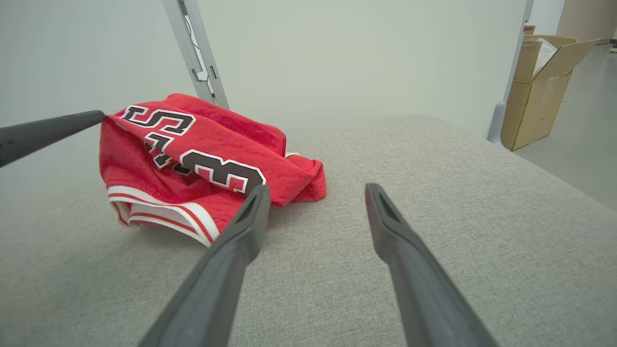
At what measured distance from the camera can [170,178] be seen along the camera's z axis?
243 millimetres

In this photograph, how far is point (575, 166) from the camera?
86.3cm

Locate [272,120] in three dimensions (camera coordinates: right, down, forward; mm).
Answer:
(-117, -169, 766)

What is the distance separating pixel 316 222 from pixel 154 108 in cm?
20.5

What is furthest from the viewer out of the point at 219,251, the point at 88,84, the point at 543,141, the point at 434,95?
the point at 543,141

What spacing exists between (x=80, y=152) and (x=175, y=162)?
0.769 metres

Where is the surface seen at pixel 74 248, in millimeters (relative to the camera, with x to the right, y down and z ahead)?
(-287, 93, 279)

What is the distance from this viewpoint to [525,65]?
80.2 cm

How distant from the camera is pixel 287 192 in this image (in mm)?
242

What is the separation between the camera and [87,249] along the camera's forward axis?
275 mm

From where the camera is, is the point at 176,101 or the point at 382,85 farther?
the point at 382,85

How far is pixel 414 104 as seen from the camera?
2.649 ft

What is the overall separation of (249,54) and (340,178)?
1.717 feet

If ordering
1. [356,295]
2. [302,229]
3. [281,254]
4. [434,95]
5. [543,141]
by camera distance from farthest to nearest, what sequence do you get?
[543,141], [434,95], [302,229], [281,254], [356,295]

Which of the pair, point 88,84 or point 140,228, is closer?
point 140,228

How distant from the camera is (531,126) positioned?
95.6cm

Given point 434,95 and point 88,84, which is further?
point 434,95

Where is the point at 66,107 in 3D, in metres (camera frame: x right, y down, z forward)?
(-0.709, -0.191, 0.663)

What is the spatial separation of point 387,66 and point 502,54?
15.82 inches

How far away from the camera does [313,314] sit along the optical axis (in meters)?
0.190

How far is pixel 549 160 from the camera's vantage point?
35.92 inches

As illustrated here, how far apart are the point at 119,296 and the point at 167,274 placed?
4.6 cm

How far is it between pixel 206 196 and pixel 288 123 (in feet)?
1.880
